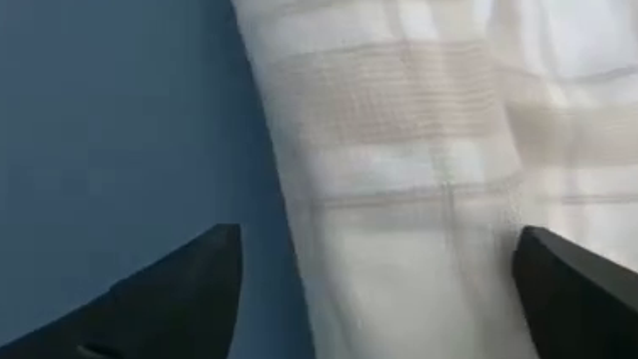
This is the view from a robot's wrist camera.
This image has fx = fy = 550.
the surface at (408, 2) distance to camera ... 11.2 cm
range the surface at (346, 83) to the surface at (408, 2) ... 2.2 cm
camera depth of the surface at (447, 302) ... 10.9 cm
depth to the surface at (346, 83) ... 10.9 cm
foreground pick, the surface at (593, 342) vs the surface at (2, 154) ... The surface at (593, 342)
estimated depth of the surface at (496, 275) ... 11.1 cm
